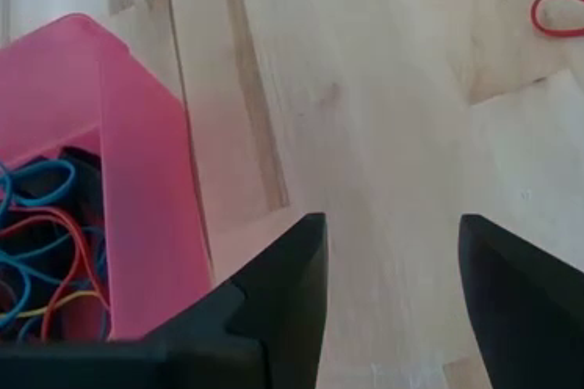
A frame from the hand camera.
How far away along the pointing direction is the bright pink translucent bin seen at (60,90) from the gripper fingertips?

14.8 cm

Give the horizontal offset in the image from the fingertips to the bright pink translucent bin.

15.4 cm left

